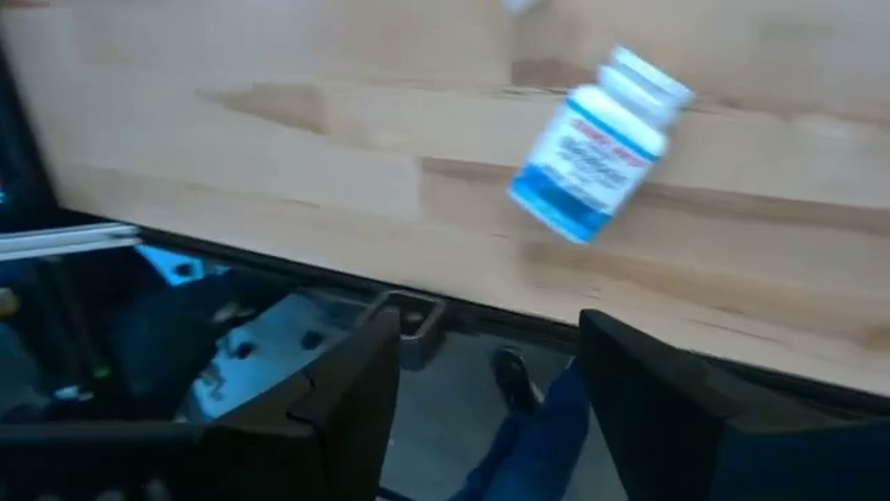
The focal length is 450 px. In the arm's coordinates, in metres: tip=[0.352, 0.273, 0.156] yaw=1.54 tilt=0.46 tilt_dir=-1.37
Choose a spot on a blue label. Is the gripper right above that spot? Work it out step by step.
Blue label: pixel (598, 146)
Going straight down, the gripper lands at: (591, 187)
Gap right in the image ~ 0.000 m
Gap up in the image ~ 0.019 m
Image right, in the arm's axes = (cos(yaw), sin(yaw)) = (cos(1.54), sin(1.54)) = (0.031, 1.000)
Image up, in the arm's axes = (-sin(yaw), cos(yaw)) = (-1.000, 0.031)
Move = gap right * image right + gap up * image up = 0.000 * (0.031, 1.000) + 0.019 * (-1.000, 0.031) = (-0.019, 0.001) m
Goal = tip + move = (0.352, 0.273) + (-0.019, 0.001) = (0.333, 0.274) m
Length of the move = sqrt((-0.019)**2 + 0.001**2) = 0.019 m
Lined up (within 0.02 m)? 0.019 < 0.02, so yes
